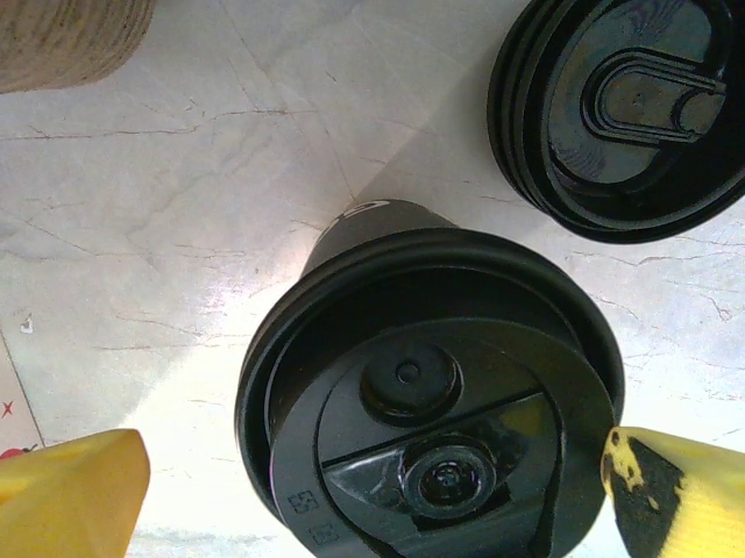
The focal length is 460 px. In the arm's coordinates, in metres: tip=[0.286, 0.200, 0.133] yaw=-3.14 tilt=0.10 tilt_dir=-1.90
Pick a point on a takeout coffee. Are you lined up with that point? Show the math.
Takeout coffee: at (431, 396)
Going straight down, the gripper lands at: (374, 447)
Offset right in the picture: about 0.012 m
Offset up in the picture: about 0.009 m
Picture right, in the arm's axes = (cos(yaw), sin(yaw)) = (cos(-3.14), sin(-3.14)) = (-1.000, -0.002)
Picture up, in the arm's axes = (-sin(yaw), cos(yaw)) = (0.002, -1.000)
Move = offset right * picture right + offset up * picture up = 0.012 * (-1.000, -0.002) + 0.009 * (0.002, -1.000) = (-0.012, -0.009) m
Goal = tip + move = (0.286, 0.200) + (-0.012, -0.009) = (0.274, 0.191) m
Length of the move = sqrt((-0.012)^2 + (-0.009)^2) = 0.015 m
Lined up (within 0.02 m)? 0.015 < 0.02, so yes
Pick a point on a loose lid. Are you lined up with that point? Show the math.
Loose lid: at (633, 111)
Going straight down, the gripper lands at: (374, 447)
Offset right in the picture: about 0.091 m
Offset up in the picture: about 0.064 m
Picture right, in the arm's axes = (cos(yaw), sin(yaw)) = (cos(-3.14), sin(-3.14)) = (-1.000, -0.002)
Picture up, in the arm's axes = (-sin(yaw), cos(yaw)) = (0.002, -1.000)
Move = offset right * picture right + offset up * picture up = 0.091 * (-1.000, -0.002) + 0.064 * (0.002, -1.000) = (-0.091, -0.064) m
Goal = tip + move = (0.286, 0.200) + (-0.091, -0.064) = (0.195, 0.136) m
Length of the move = sqrt((-0.091)^2 + (-0.064)^2) = 0.111 m
Lined up (within 0.02 m)? 0.111 >= 0.02, so no
